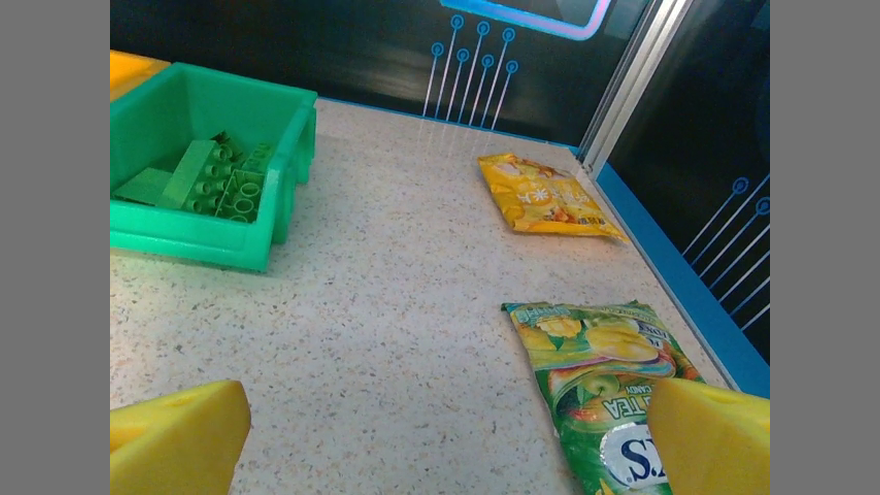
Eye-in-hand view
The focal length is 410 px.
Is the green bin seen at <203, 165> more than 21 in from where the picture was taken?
no
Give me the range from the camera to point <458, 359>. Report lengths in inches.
10.8
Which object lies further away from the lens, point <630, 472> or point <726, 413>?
point <630, 472>
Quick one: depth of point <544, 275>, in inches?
14.4
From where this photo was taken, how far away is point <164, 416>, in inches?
2.8
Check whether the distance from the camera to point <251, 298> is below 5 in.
no
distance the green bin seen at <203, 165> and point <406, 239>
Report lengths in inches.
6.5
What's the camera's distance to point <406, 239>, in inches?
14.1
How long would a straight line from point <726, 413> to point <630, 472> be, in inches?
7.0
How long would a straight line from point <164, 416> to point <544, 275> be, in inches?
12.9
